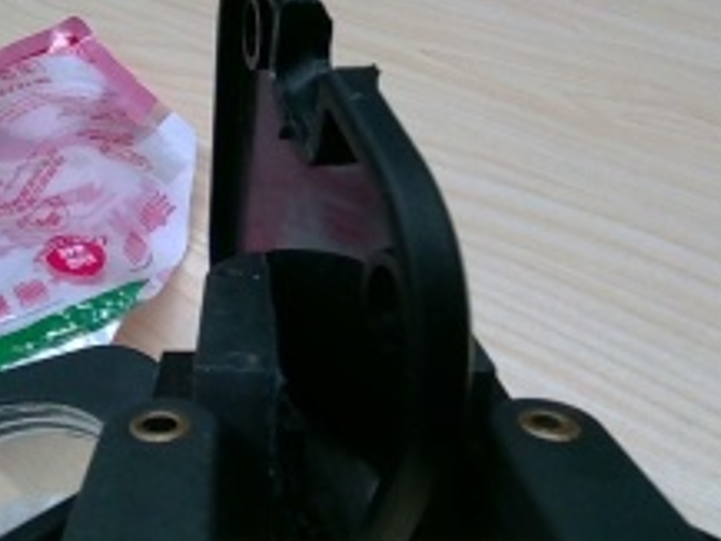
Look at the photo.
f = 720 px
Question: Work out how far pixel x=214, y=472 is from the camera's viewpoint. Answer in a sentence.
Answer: The camera sees pixel x=214, y=472 at a depth of 63 mm.

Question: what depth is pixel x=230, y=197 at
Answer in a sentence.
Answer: Seen from the camera, pixel x=230, y=197 lies at a depth of 106 mm.

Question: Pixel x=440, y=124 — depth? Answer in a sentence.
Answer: The camera is separated from pixel x=440, y=124 by 323 mm.

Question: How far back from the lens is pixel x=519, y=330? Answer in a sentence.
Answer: The estimated depth of pixel x=519, y=330 from the camera is 249 mm.

